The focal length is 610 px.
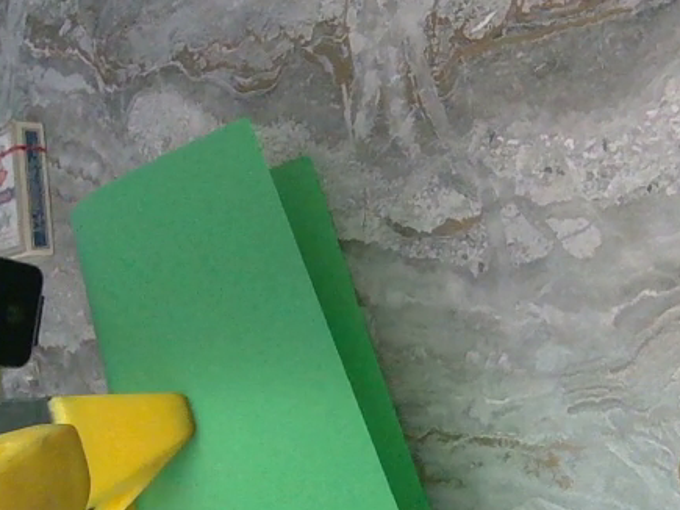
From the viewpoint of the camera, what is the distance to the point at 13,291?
0.255m

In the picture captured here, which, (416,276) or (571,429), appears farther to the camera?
(416,276)

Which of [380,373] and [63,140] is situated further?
[63,140]

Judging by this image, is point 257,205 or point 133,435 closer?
point 133,435

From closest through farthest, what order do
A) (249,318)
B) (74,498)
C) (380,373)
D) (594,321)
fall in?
1. (74,498)
2. (594,321)
3. (249,318)
4. (380,373)

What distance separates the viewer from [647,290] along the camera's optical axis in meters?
0.166

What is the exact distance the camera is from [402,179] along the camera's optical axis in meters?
0.221

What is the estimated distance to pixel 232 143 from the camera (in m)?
0.218

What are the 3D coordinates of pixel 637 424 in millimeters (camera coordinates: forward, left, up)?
(171, -85, -48)

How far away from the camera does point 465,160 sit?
20.3 centimetres

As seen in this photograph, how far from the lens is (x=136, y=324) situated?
218 mm

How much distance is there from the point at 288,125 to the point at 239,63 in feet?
0.147

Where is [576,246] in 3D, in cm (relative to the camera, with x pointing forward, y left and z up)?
(17.9, -7.1, 0.3)

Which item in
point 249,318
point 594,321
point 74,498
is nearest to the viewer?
point 74,498

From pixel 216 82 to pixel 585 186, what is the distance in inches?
7.29

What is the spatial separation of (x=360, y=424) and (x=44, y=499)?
0.360 feet

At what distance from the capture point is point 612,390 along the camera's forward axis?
17.5 cm

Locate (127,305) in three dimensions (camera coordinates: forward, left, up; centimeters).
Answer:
(22.1, 7.4, -1.8)

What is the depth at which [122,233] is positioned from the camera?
22.6 cm

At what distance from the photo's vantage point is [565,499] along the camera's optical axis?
7.36 inches

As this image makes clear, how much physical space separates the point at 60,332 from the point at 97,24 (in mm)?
199

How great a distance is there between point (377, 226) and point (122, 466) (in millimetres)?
115

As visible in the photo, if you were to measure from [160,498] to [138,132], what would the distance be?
20.6 centimetres
